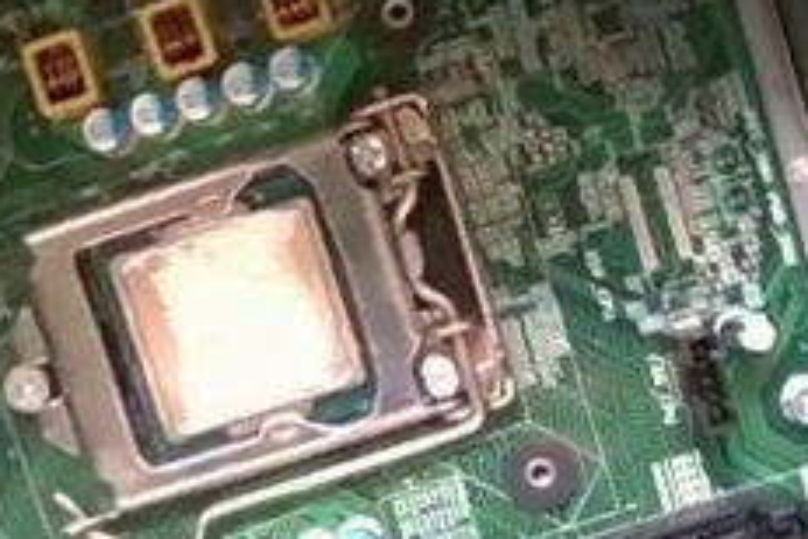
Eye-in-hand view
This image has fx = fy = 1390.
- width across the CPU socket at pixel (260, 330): 5.1 cm
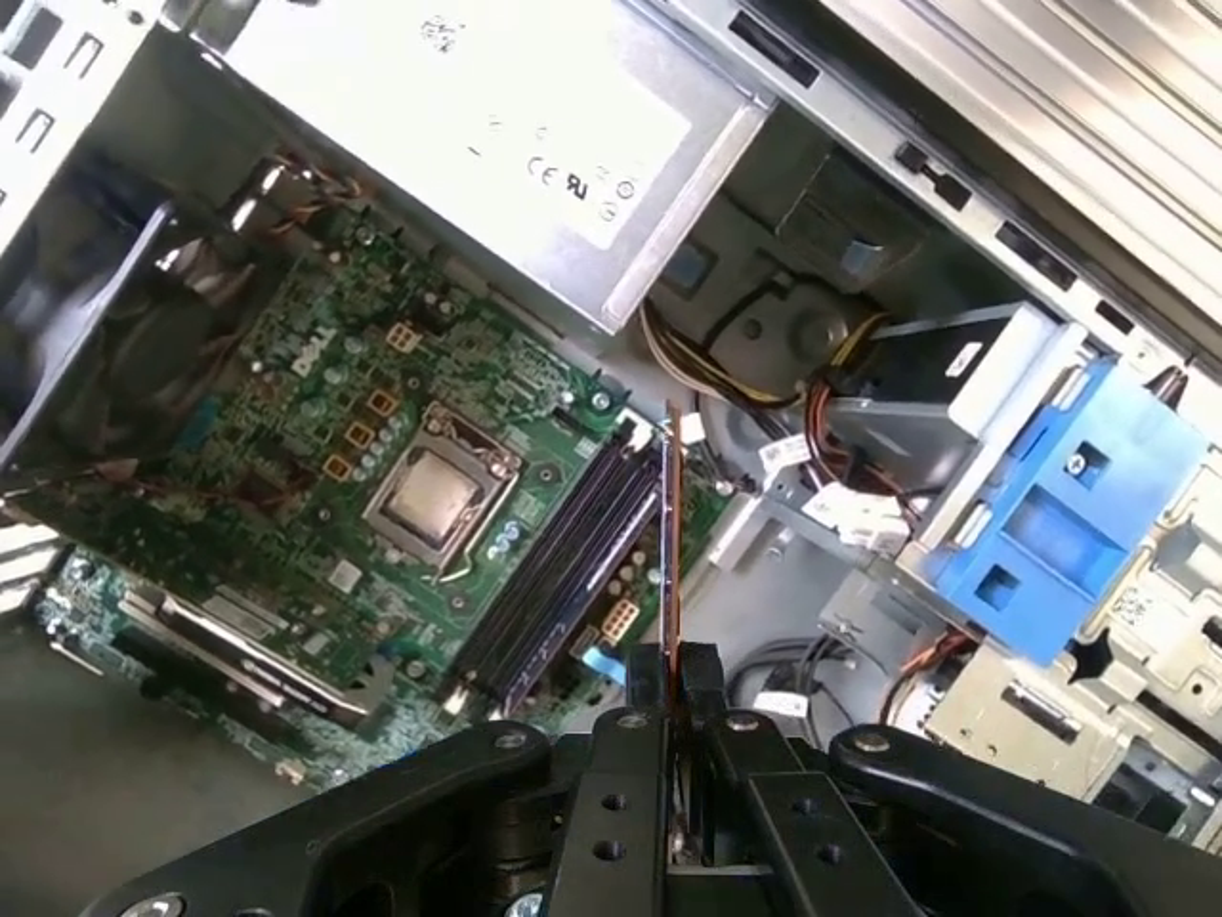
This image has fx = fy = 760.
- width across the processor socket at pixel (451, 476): 4.8 cm
